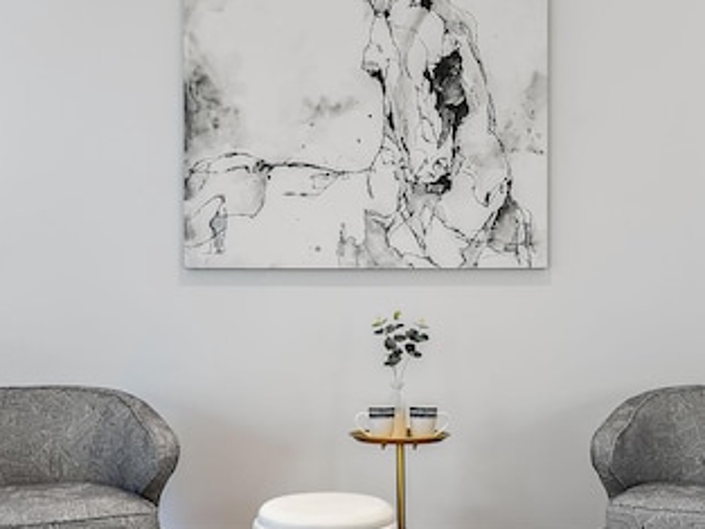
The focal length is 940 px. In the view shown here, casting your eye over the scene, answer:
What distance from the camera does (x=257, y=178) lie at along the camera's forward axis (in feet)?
11.3

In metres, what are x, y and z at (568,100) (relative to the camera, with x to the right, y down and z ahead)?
(0.79, -0.60, 3.46)

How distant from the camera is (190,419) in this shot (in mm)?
3438

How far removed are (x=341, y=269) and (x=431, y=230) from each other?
356 mm

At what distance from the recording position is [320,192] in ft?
11.3

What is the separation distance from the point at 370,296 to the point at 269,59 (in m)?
0.93

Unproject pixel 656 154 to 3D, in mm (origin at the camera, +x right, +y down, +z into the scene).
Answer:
(1108, -399, 3440)

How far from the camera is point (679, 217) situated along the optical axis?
3.42m

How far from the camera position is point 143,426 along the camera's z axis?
2.80 m

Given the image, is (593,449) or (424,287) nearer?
(593,449)

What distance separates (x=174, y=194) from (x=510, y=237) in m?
1.23

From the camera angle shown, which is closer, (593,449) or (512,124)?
(593,449)

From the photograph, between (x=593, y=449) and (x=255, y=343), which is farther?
(x=255, y=343)

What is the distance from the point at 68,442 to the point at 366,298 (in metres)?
1.15

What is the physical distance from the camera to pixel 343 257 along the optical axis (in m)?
3.42

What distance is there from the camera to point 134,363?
3.45 m

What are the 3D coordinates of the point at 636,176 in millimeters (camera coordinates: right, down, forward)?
(1034, -317, 3436)

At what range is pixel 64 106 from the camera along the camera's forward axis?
3.49 meters

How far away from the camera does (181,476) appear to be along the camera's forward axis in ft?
11.2

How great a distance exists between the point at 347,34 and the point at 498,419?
1.50m

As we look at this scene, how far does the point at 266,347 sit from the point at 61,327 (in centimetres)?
75
